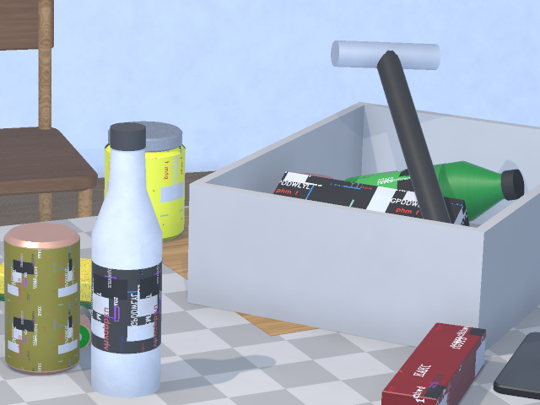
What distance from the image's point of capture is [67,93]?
5560 mm

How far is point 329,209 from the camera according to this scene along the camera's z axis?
1.862 metres

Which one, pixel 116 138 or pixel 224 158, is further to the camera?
pixel 224 158

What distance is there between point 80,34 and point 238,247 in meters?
3.678

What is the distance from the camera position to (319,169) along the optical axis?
216.9 centimetres

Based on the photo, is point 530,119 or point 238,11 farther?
point 530,119

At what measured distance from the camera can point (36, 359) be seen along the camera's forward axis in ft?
5.753

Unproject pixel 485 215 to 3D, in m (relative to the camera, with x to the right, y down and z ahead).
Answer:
(0.238, 0.014, 2.221)

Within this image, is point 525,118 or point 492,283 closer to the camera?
point 492,283

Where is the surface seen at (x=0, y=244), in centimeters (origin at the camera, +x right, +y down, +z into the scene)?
(-28.4, 4.4, 212.0)

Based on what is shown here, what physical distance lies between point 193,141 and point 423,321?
3897 millimetres

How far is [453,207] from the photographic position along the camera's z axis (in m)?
1.946

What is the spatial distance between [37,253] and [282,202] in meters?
0.266

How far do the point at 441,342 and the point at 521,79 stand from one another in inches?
168.97

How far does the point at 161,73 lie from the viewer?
5.631m

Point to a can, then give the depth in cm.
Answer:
(42, 298), 173.8 cm

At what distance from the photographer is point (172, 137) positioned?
6.940 feet

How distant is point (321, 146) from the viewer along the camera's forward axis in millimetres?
2166

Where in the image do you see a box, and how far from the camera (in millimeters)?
(439,368), 1705 millimeters
